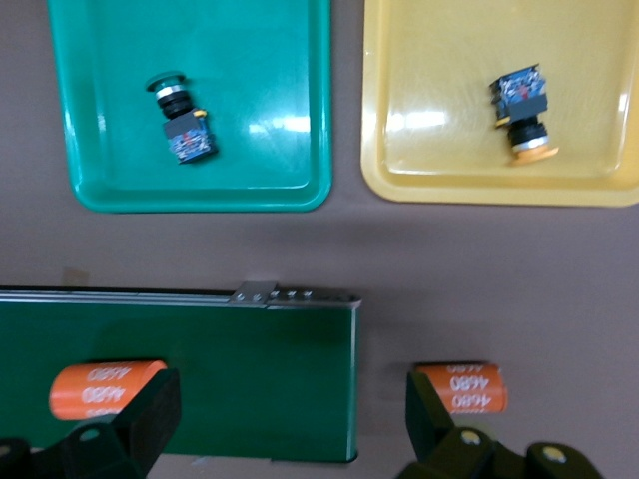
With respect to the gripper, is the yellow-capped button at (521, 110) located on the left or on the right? Right.
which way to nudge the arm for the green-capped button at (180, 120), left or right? Left.
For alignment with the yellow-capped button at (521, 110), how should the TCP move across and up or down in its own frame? Right by 0.18 m, up by 0.15 m.
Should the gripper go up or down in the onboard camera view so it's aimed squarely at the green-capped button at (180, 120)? Up.
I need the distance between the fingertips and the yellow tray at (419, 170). 0.26 m.
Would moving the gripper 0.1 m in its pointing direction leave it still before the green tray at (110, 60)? Yes.
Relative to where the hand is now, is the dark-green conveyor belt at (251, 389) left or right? Left.
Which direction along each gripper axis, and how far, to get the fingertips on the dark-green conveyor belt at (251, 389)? Left by 0.05 m, down by 0.09 m, forward by 0.17 m.
